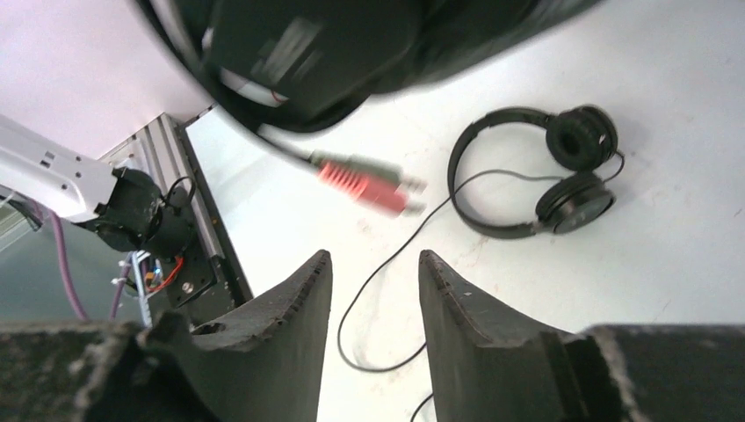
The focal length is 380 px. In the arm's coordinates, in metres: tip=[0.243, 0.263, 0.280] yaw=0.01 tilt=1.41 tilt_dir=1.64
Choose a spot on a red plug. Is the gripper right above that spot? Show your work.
Red plug: pixel (340, 176)
Going straight down, the gripper lands at: (461, 358)
Offset right in the picture ≈ 0.005 m, ignoring height (the point only appears left of the landing spot because of the viewpoint)
Offset up in the picture ≈ 0.006 m
Picture right, in the arm's axes = (cos(yaw), sin(yaw)) = (cos(0.01), sin(0.01)) = (1.000, 0.010)
Picture up, in the arm's axes = (-sin(yaw), cos(yaw)) = (-0.010, 1.000)
Move = offset right × picture right + offset up × picture up = 0.005 × (1.000, 0.010) + 0.006 × (-0.010, 1.000) = (0.005, 0.006) m
New position = tip + move = (0.243, 0.263) + (0.005, 0.006) = (0.248, 0.269) m
Distance to move = √(0.005² + 0.006²) = 0.008 m
Lined up (within 0.02 m)? 0.008 < 0.02, so yes
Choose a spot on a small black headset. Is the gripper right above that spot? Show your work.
Small black headset: pixel (581, 131)
Going straight down, the gripper lands at: (461, 358)
Offset right in the picture ≈ 0.148 m
Offset up in the picture ≈ 0.196 m
Picture right, in the arm's axes = (cos(yaw), sin(yaw)) = (cos(0.01), sin(0.01)) = (1.000, 0.010)
Picture up, in the arm's axes = (-sin(yaw), cos(yaw)) = (-0.010, 1.000)
Move = offset right × picture right + offset up × picture up = 0.148 × (1.000, 0.010) + 0.196 × (-0.010, 1.000) = (0.146, 0.197) m
New position = tip + move = (0.243, 0.263) + (0.146, 0.197) = (0.389, 0.460) m
Distance to move = √(0.146² + 0.197²) = 0.245 m
Lined up (within 0.02 m)? 0.245 ≥ 0.02, so no
